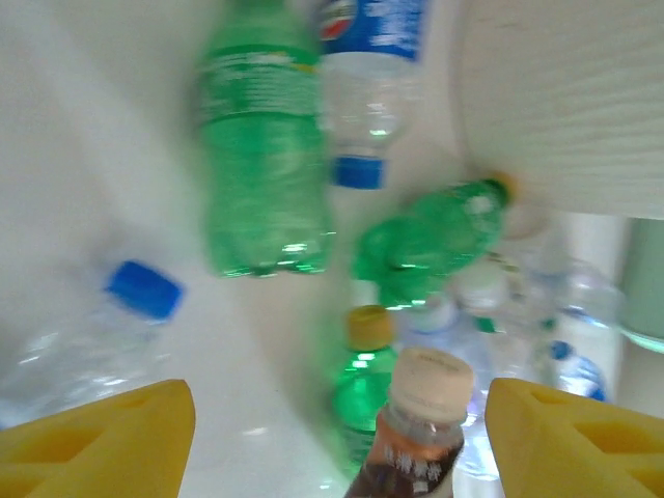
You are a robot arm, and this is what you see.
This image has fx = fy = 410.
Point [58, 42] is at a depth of 17 centimeters.
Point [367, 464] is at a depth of 17 centimeters.
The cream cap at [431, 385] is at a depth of 16 centimeters.
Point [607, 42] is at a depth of 24 centimeters.
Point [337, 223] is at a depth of 27 centimeters.
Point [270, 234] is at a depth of 17 centimeters.
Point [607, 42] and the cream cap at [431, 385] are 23 centimeters apart.
